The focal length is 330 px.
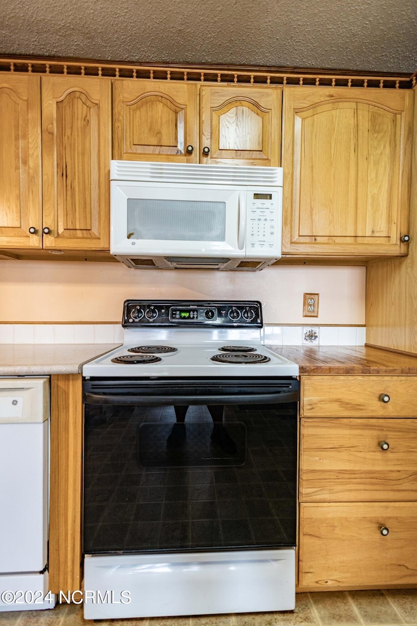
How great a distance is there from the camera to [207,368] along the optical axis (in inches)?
48.3

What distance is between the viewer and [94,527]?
1205 millimetres

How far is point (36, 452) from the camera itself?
1201 mm

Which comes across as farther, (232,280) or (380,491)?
(232,280)

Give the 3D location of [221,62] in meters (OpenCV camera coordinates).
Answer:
(0.07, -1.27, 1.65)

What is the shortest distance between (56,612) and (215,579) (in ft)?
2.06

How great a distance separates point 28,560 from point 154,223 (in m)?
1.39

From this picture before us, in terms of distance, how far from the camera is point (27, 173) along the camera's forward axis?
146cm

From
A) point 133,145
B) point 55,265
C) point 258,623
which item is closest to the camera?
point 258,623

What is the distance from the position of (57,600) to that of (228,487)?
0.82 m

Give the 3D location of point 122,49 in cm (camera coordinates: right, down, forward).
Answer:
(-41, -127, 157)

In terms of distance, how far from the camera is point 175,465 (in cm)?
121

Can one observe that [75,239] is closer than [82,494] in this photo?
No

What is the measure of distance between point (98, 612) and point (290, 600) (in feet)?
2.36

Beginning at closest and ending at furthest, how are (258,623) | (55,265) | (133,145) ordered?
1. (258,623)
2. (133,145)
3. (55,265)

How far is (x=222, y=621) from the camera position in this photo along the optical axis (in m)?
1.22

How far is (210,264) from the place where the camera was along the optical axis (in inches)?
65.7

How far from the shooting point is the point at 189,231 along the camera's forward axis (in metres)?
1.46

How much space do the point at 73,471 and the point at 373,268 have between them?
177cm

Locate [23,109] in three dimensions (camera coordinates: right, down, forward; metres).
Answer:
(-0.82, -0.90, 1.45)

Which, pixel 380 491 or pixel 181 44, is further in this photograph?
pixel 181 44

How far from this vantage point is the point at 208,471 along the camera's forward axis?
4.01 ft

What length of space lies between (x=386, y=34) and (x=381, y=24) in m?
0.07
